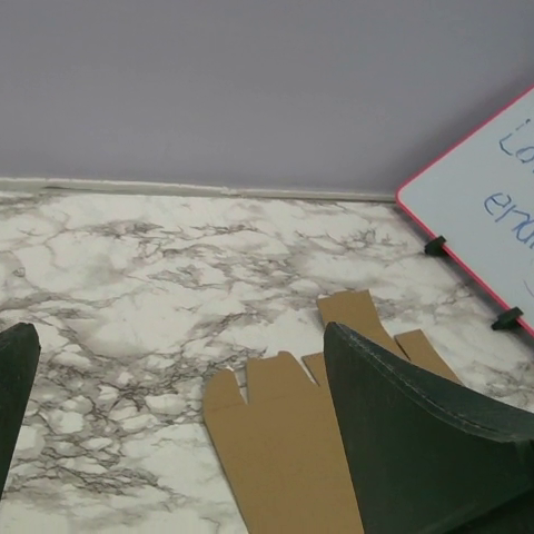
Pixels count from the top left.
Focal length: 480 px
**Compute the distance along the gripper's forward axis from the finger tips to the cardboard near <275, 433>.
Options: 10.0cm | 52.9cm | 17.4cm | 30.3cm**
10.0cm

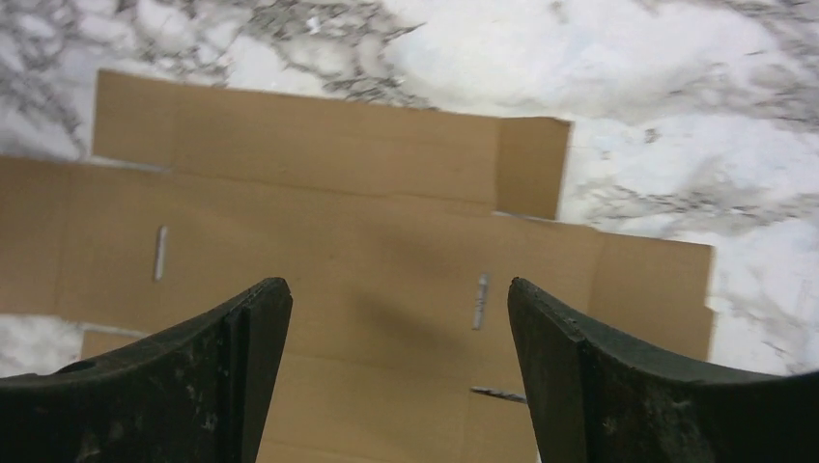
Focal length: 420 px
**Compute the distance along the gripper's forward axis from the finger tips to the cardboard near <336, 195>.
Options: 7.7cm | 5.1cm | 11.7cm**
7.7cm

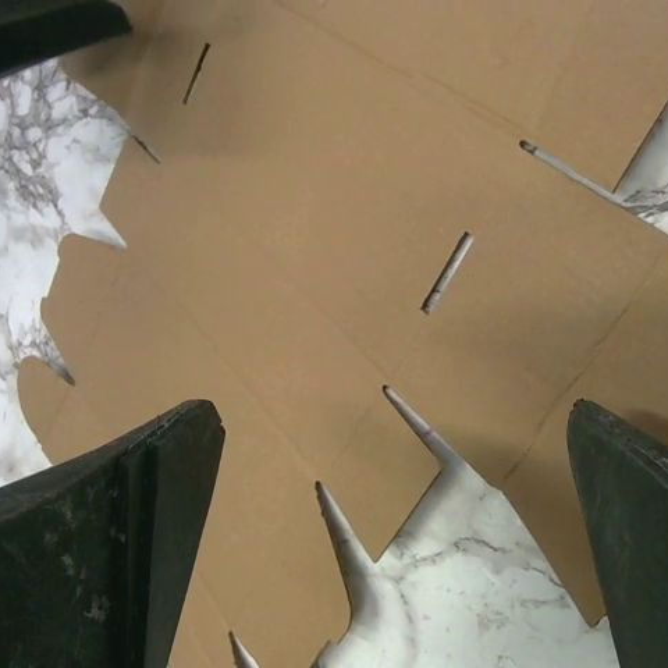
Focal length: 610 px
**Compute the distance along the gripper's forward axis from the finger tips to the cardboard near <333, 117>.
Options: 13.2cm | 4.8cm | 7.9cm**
13.2cm

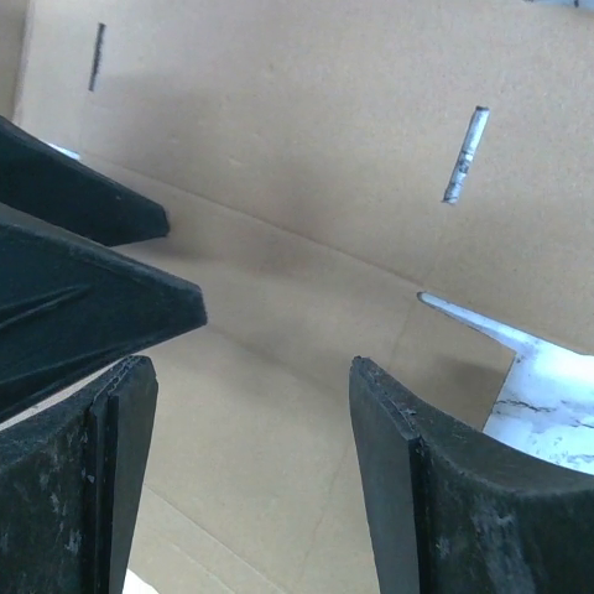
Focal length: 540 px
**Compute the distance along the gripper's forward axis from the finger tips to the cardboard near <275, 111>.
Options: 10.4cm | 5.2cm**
10.4cm

